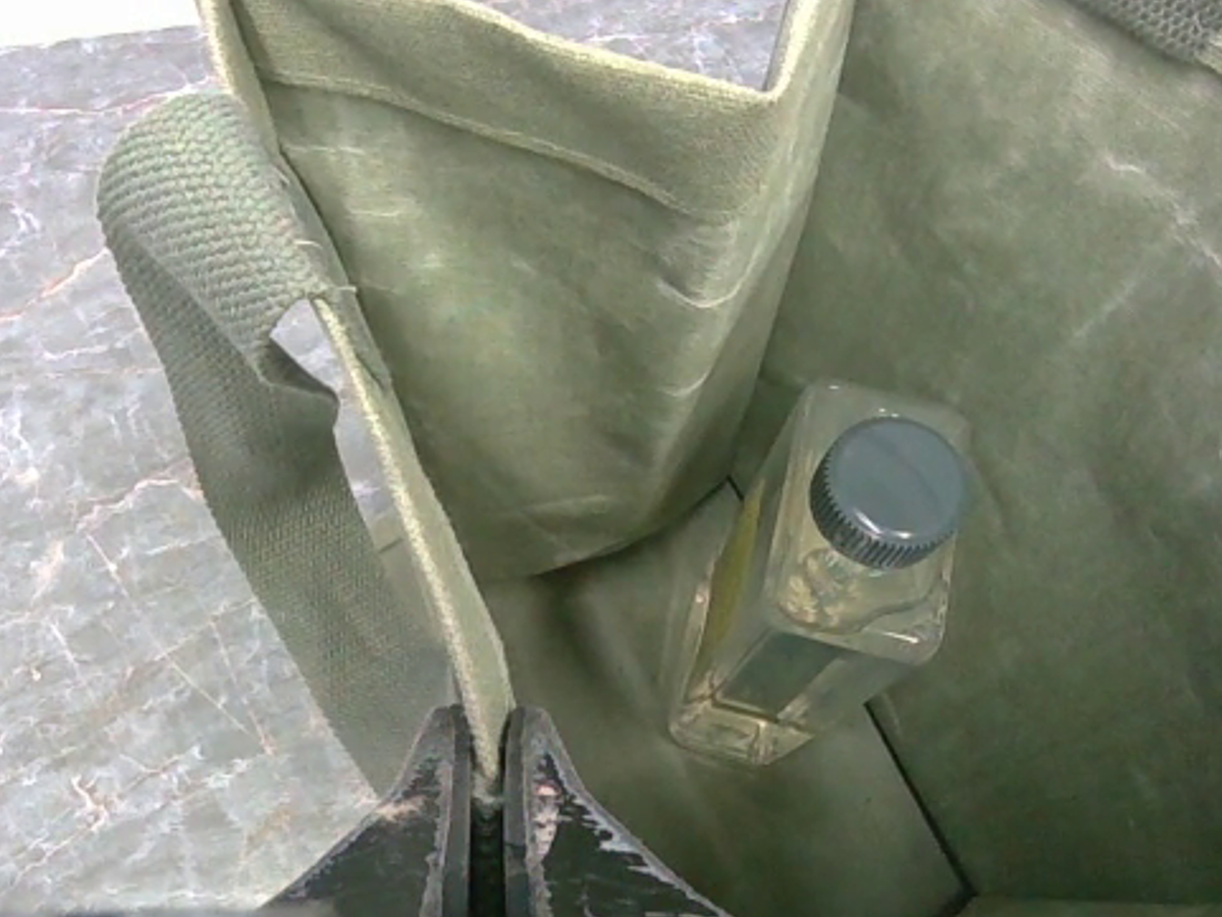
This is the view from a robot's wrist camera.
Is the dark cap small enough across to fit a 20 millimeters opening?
No.
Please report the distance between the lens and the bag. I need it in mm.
208
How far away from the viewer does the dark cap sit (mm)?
235
